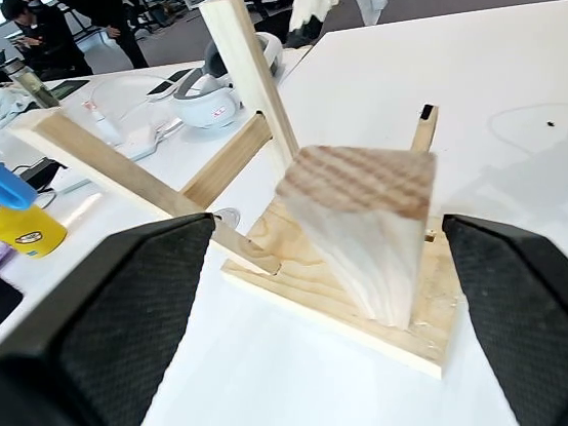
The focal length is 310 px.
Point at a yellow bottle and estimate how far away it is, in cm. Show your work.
Location: (29, 230)
Endpoints: (11, 245), (34, 206)
Span in the image = sqrt((34 - 11)**2 + (245 - 206)**2) = 45 px
Physical span ~ 6.9 cm
Distance = focal length * physical span / span in the image = 310 * 6.9 / 45 = 47.5 cm
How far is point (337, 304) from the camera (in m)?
0.277
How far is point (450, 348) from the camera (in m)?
0.244
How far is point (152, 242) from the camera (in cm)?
6.9
